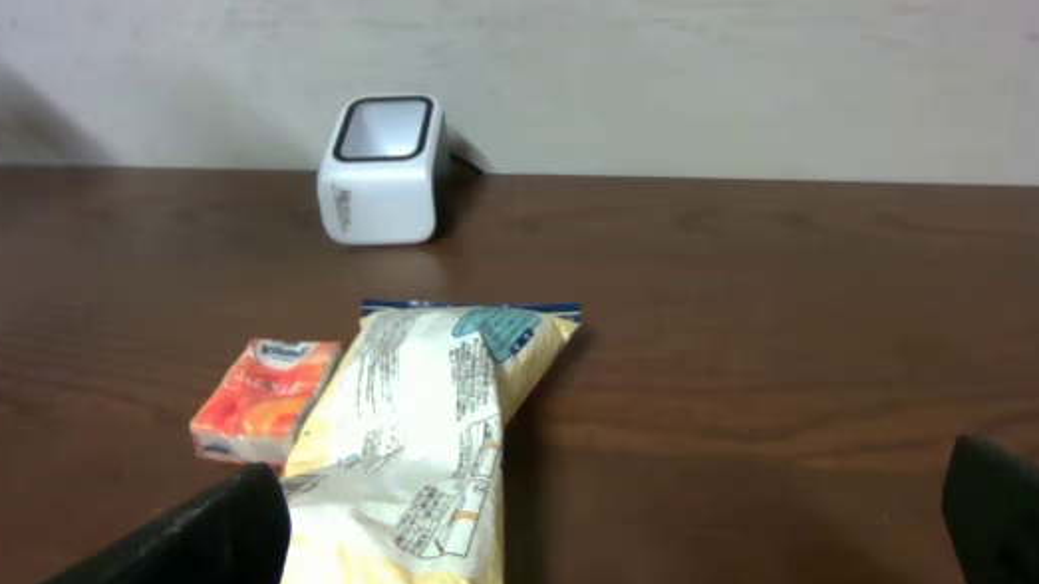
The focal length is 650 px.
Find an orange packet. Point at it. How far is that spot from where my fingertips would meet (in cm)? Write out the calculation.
Where the fingertips would meet: pixel (598, 512), depth ≈ 9.5 cm
Orange packet: pixel (269, 390), depth ≈ 31.8 cm
Ahead = object depth − fingertip depth = 31.8 − 9.5 = 22.3 cm
Right of the fingertips ≈ -16.4 cm
Down from the fingertips ≈ 2.2 cm
Straight-line distance = √(ahead² + right² + down²) = √(22.3² + (-16.4)² + 2.2²) = 27.8 cm
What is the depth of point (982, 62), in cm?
51.8
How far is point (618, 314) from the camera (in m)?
0.415
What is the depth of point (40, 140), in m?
0.643
